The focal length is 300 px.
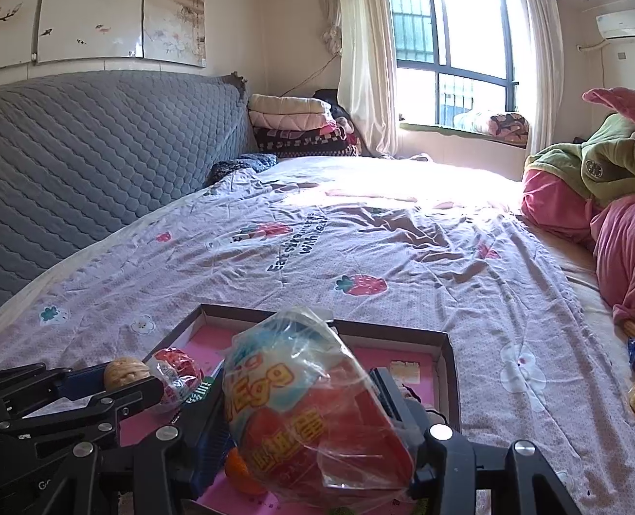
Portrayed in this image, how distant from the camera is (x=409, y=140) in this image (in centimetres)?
253.3

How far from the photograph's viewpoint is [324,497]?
6.5 cm

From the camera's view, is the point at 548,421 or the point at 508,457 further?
the point at 548,421

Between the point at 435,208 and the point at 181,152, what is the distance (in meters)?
0.992

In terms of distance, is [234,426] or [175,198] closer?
[234,426]

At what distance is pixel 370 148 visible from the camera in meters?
2.413

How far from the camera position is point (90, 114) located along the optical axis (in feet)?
2.146

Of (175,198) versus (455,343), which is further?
(175,198)

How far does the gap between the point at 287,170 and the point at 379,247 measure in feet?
2.821

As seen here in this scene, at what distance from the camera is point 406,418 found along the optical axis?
0.075 metres

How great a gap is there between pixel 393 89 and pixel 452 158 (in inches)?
32.42

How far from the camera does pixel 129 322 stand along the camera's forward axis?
353 millimetres

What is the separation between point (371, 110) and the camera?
233.1 cm

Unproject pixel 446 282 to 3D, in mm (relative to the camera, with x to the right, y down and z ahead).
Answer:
(204, 34, 440)

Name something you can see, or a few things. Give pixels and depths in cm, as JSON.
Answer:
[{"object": "plastic-wrapped toy egg", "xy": [313, 415], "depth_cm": 7.1}]

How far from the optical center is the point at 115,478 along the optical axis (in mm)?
49

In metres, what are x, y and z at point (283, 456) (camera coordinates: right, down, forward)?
(-0.009, 0.053, 0.067)

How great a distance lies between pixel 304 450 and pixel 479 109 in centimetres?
378.0
